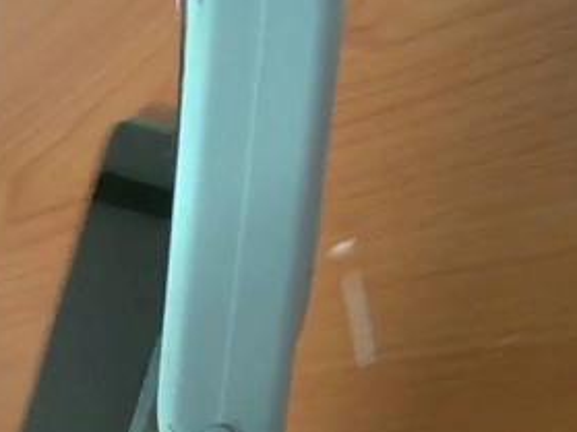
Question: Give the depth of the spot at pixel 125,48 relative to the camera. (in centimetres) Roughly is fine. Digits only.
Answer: 31

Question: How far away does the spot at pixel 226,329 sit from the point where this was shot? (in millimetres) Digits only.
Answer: 69

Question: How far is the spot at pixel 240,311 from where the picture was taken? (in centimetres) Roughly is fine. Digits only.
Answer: 7

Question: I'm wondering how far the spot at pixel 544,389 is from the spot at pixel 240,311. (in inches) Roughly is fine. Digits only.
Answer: 4

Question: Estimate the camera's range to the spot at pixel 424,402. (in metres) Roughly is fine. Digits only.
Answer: 0.18

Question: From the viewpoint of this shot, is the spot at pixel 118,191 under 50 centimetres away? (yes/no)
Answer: yes

